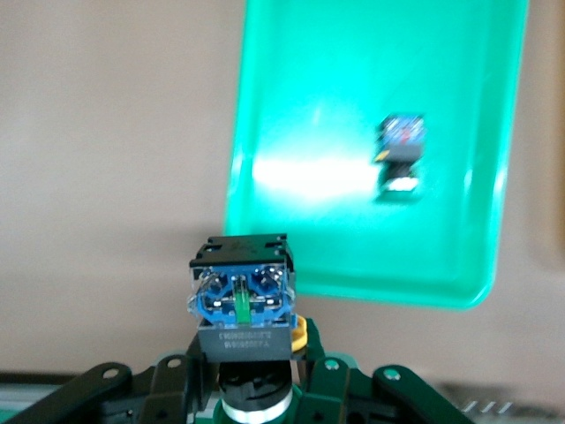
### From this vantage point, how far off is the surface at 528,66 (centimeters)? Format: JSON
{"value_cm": 33.2}

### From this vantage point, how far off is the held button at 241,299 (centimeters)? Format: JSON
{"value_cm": 10.9}

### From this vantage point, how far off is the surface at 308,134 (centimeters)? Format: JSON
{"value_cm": 33.8}

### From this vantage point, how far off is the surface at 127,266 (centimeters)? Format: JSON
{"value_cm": 34.4}

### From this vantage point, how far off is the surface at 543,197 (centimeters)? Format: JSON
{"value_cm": 33.5}

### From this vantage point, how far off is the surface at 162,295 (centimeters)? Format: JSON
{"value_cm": 34.5}

